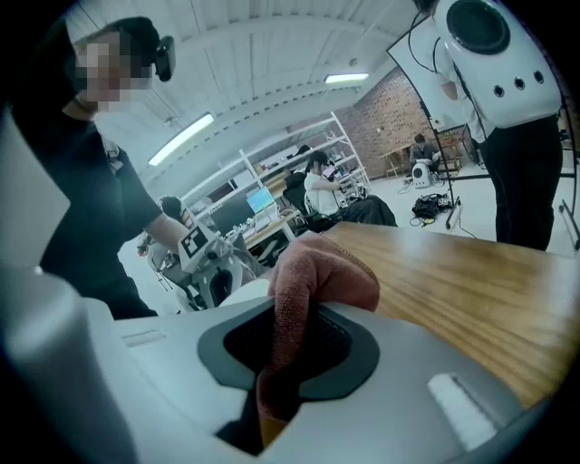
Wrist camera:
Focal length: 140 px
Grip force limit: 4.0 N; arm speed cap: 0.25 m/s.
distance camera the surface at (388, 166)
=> about 3.41 metres
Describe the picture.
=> A fisheye view shows a reddish-brown cloth at a grey and black gripper beside a wooden table, with people standing and sitting in a workshop behind it.
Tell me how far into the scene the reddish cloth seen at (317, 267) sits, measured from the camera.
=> about 0.09 metres
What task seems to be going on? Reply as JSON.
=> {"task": "handling a cloth with a gripper", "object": "reddish-brown cloth"}
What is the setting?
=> It is an indoor workshop or lab with a white ceiling, shelves, desks and a brick wall.
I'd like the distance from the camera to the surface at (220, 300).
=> about 0.21 metres
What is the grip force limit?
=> The grip force limit is 4.0 N.
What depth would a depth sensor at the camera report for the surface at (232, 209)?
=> about 1.84 metres
